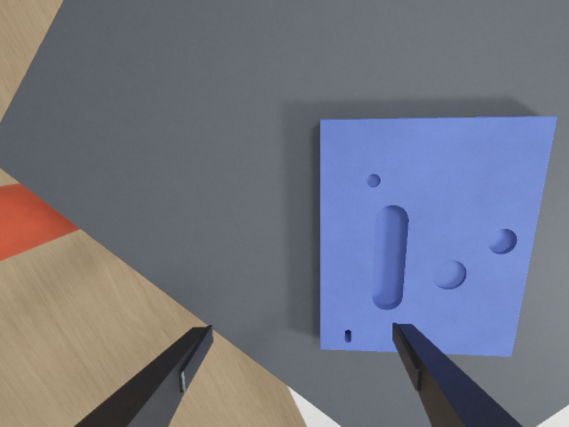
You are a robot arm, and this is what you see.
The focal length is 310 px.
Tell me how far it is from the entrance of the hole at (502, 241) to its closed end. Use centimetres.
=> approximately 0.5 centimetres
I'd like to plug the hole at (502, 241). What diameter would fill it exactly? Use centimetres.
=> approximately 2.0 centimetres
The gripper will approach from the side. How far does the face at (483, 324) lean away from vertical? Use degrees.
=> approximately 90°
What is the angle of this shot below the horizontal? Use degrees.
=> approximately 73°
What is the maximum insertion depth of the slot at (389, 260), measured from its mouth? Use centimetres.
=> approximately 0.8 centimetres
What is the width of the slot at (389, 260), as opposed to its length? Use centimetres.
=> approximately 2.4 centimetres
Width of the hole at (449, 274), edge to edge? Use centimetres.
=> approximately 2.5 centimetres
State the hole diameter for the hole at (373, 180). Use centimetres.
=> approximately 1.0 centimetres
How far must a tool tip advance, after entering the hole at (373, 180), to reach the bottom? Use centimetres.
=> approximately 0.4 centimetres
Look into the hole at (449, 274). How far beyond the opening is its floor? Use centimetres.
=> approximately 0.3 centimetres
